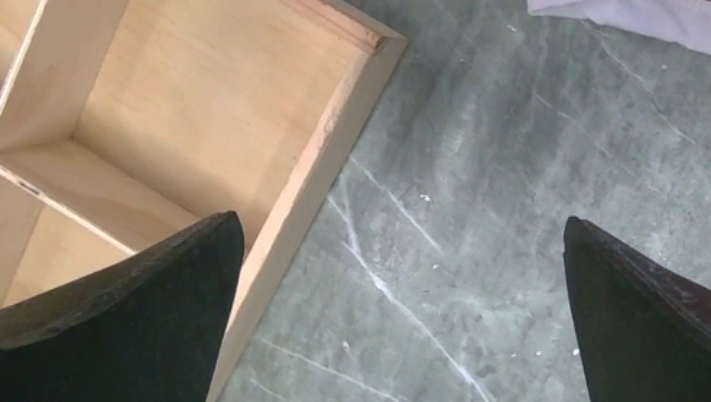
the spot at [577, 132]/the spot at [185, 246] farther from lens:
The spot at [577, 132].
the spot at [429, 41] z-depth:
24.1 cm.
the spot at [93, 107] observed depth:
28.3 cm.
